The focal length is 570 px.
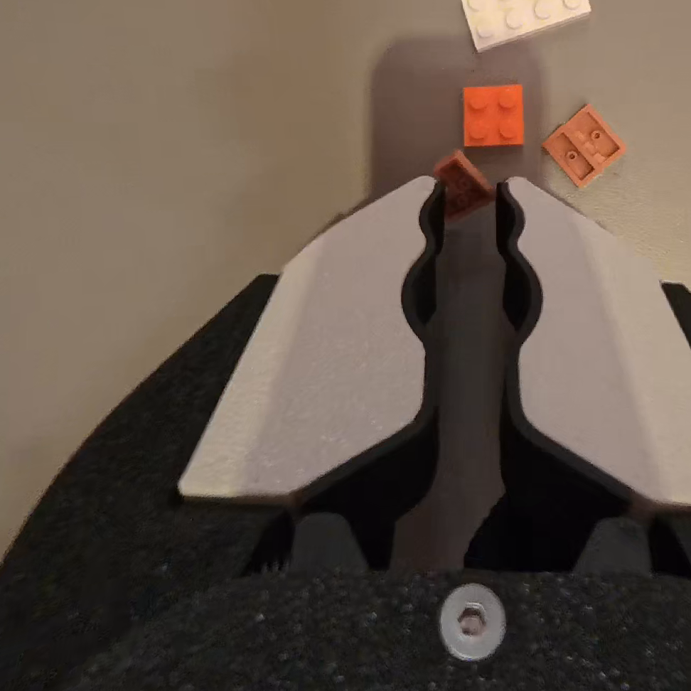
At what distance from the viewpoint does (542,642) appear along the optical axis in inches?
2.09

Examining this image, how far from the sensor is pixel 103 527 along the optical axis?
2.85 inches

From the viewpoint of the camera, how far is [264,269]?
0.562ft

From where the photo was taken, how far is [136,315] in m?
0.186

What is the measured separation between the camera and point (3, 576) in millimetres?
71

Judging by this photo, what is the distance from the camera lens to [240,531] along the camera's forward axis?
6.9 cm

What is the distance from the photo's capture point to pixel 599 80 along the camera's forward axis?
0.432 feet

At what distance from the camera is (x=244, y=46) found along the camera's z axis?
0.160 m

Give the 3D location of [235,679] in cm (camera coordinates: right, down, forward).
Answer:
(-0.7, 2.5, 5.6)

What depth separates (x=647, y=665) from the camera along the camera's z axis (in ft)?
0.164
